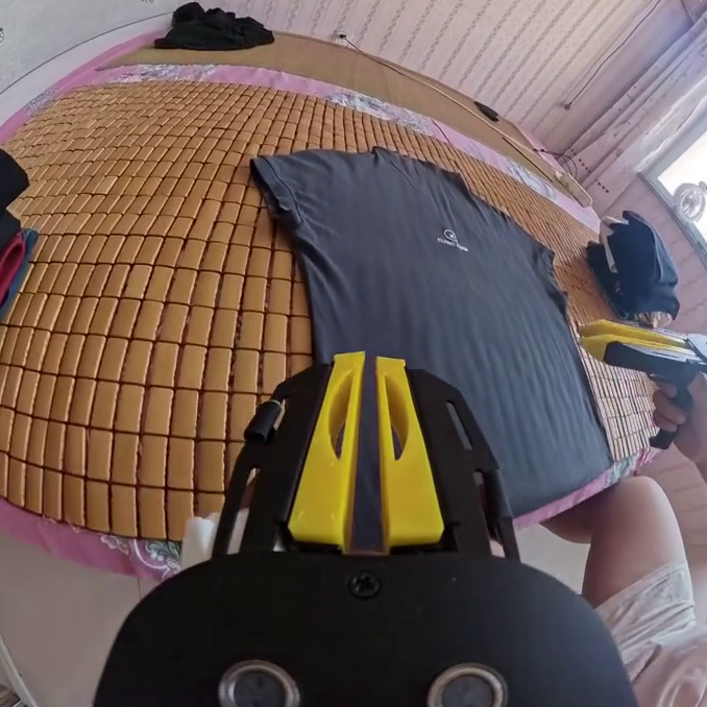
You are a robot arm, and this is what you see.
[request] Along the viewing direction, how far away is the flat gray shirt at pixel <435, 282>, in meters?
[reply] Maybe 0.396 m.
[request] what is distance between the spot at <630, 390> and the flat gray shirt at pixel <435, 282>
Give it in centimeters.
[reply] Looks like 59.9 cm.
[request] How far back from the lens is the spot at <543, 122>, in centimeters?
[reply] I'd say 146.0 cm.
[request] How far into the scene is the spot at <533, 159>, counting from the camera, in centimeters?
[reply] Around 110.7 cm.
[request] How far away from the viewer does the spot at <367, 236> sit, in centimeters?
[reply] 38.9 cm or so.
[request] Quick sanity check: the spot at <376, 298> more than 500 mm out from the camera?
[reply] No.
